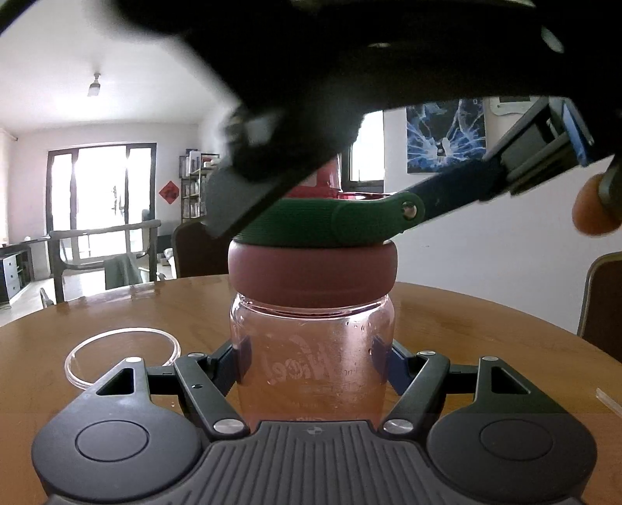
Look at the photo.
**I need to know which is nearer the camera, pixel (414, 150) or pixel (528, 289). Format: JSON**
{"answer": "pixel (528, 289)"}

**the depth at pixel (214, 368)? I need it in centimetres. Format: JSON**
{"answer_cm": 10.4}

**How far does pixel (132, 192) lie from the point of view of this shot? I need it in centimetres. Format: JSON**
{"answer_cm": 366.2}

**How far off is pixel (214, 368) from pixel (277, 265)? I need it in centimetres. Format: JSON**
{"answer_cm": 4.9}

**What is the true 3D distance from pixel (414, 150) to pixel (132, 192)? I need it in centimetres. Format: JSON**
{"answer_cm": 428.2}

